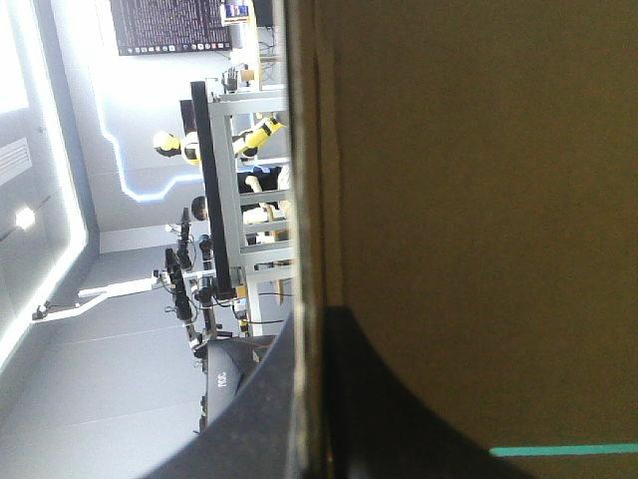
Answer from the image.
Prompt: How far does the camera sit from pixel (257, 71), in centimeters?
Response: 368.4 centimeters

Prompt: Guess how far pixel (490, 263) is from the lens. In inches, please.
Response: 6.3 inches

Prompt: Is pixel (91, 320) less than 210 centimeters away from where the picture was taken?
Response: no

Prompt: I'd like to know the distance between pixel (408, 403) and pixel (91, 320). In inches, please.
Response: 183.0 inches

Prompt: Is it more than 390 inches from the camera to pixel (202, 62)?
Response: no

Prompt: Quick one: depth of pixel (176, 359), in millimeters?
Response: 3719 millimeters

